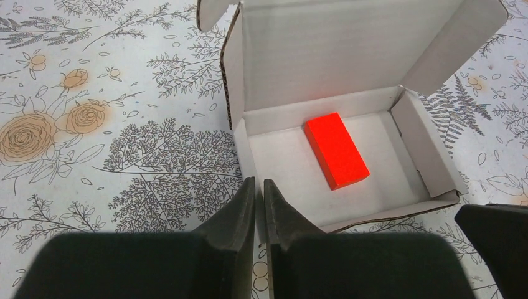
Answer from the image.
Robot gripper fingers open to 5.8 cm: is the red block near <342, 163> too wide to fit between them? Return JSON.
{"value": false}

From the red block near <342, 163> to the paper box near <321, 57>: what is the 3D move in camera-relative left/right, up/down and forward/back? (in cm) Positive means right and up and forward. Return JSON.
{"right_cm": -2.0, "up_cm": 5.9, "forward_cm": -2.9}

